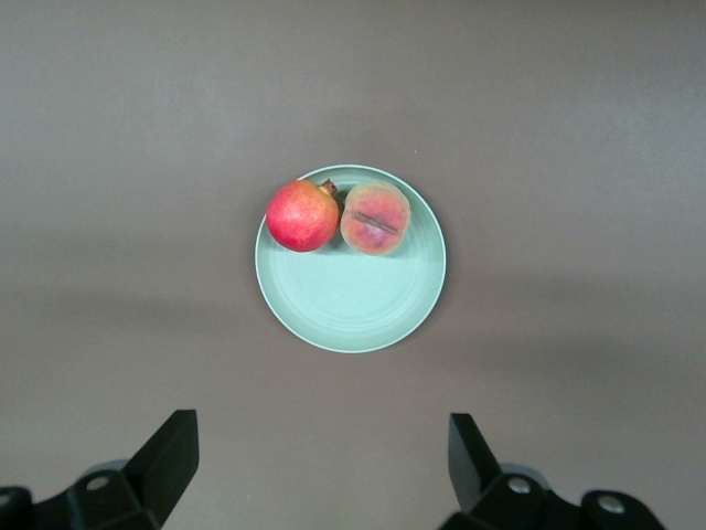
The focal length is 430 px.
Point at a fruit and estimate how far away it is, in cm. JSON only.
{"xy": [376, 212], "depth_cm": 43.6}
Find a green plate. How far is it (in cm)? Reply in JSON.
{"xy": [346, 300], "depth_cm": 53.3}
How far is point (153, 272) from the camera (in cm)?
55.5
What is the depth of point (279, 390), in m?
0.571
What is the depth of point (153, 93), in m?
0.509
